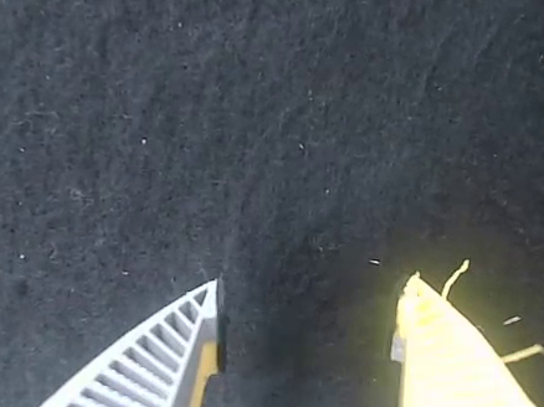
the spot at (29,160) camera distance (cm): 15
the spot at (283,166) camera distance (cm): 15
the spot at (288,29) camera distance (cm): 15
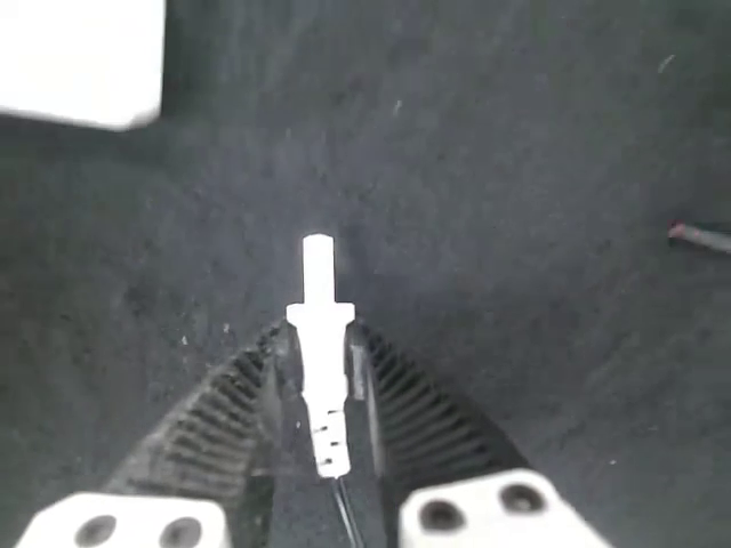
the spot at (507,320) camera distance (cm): 13
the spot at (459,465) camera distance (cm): 8
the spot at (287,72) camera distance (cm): 11
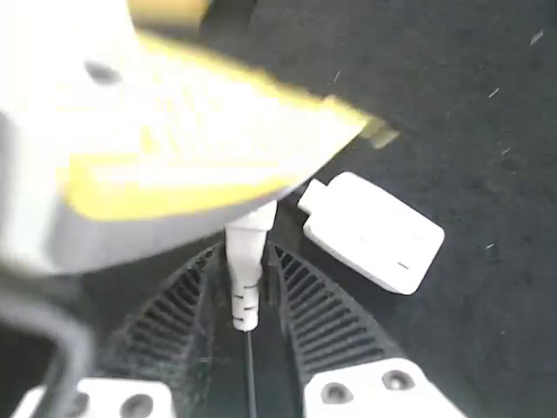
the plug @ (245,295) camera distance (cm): 12
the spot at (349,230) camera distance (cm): 15
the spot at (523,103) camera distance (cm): 19
